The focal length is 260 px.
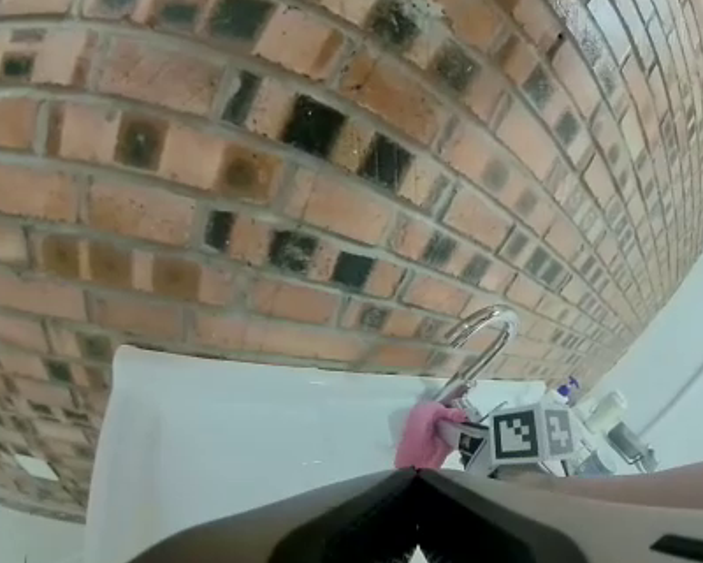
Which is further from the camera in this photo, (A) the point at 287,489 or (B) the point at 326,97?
(A) the point at 287,489

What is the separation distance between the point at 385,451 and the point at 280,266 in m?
0.311

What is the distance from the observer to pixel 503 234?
34.7 centimetres

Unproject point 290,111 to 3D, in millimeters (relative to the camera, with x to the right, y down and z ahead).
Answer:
(-59, -151, 229)

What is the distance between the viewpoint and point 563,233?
370 millimetres

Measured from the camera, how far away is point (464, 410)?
1.246 ft

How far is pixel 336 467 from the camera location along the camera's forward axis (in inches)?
12.39

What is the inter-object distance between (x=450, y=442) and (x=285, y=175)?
0.386 metres

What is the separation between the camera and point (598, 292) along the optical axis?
506 millimetres

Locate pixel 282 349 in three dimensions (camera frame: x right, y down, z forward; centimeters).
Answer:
(-9.7, 9.0, 36.0)

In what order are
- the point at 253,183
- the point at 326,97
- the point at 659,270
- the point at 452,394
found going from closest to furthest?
the point at 326,97 < the point at 253,183 < the point at 452,394 < the point at 659,270

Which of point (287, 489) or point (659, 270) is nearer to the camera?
point (287, 489)

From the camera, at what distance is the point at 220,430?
0.962 ft

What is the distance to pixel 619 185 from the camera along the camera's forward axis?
339 mm

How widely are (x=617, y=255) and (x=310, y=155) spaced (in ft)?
2.302

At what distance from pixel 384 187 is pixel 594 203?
1.309ft

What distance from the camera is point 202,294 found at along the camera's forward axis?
0.966 ft

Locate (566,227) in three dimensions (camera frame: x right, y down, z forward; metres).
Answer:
(0.363, -0.111, 0.366)

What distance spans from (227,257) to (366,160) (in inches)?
6.75

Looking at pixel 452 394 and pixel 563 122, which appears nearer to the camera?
pixel 563 122

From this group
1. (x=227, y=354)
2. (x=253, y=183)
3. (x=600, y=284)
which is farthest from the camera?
(x=600, y=284)

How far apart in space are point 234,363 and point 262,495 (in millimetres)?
172

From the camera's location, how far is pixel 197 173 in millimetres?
236
